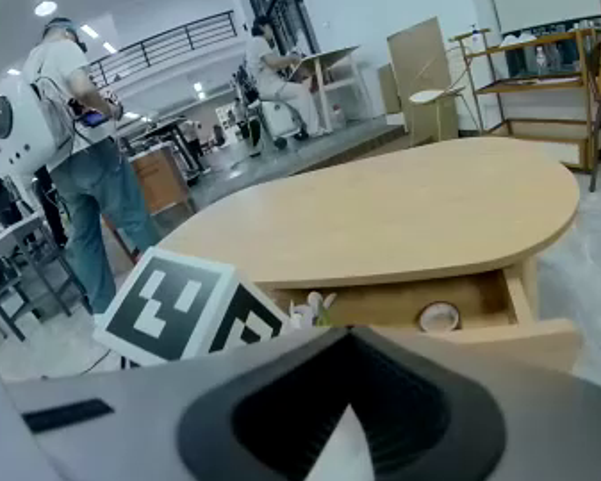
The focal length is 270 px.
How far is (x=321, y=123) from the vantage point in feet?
8.22

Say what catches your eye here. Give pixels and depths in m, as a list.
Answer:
- table (398, 209): 0.422 m

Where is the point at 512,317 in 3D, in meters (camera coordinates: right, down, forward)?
(0.240, 0.101, 0.256)

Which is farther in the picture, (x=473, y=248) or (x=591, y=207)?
(x=591, y=207)

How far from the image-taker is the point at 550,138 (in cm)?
101.7

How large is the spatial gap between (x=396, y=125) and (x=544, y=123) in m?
1.32

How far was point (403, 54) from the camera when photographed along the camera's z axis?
5.829 ft

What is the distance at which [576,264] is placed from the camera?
58.5 centimetres

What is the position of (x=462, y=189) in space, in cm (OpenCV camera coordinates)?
(26.5, -7.8, 38.5)

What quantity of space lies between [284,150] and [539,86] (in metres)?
2.14

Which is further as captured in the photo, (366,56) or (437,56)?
(366,56)

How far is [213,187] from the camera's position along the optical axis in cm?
226.8

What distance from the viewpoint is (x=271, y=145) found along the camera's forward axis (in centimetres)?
296.4

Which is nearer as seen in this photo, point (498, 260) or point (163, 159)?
point (498, 260)

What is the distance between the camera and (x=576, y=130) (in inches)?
34.98

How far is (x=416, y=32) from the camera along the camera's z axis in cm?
155.5

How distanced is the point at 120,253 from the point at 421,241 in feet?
7.23

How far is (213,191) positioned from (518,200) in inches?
86.97
